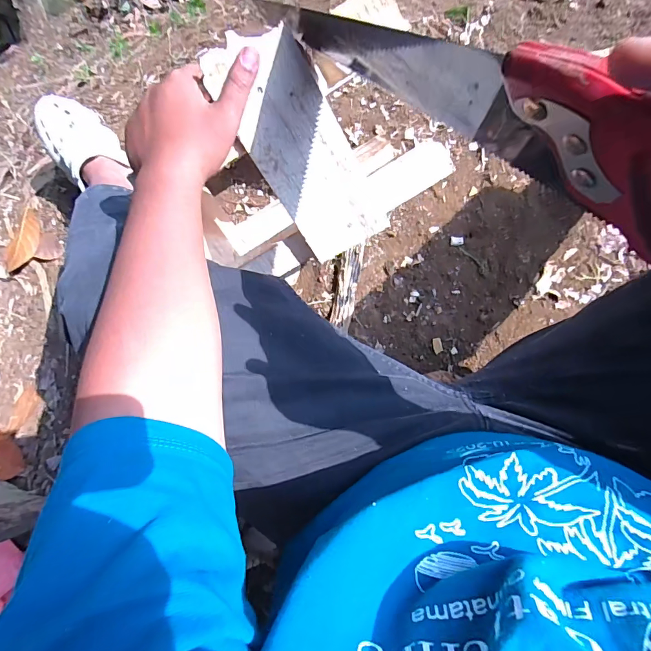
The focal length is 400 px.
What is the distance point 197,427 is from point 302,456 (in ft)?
0.415

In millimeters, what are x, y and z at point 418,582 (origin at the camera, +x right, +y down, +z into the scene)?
(51, 141, 221)

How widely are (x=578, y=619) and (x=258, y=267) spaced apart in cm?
40.3

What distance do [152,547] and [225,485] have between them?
0.207 feet

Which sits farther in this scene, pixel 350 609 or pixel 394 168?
pixel 394 168

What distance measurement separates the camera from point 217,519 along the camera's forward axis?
210mm

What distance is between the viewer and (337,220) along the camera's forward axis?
435mm

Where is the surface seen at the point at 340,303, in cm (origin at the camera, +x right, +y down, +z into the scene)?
(2.4, -3.4, 63.8)

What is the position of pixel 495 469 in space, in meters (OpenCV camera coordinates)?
(0.108, 0.091, 0.257)

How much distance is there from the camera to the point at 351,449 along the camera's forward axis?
358 millimetres

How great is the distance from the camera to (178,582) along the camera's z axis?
162 millimetres

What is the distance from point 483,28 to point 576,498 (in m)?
0.828

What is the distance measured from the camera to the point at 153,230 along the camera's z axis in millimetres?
299

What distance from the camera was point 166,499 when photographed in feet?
0.633

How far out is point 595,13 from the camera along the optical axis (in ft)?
2.299

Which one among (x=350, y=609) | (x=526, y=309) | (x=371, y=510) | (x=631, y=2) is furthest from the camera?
(x=631, y=2)

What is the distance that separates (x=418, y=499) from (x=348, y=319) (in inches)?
15.84

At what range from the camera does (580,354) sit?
346 mm

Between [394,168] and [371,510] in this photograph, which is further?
[394,168]

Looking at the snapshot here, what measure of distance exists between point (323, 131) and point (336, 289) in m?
0.298

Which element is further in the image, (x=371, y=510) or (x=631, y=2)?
(x=631, y=2)

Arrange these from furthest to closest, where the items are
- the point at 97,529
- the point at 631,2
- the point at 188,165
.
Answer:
the point at 631,2 > the point at 188,165 > the point at 97,529

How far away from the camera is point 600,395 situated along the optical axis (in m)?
0.322
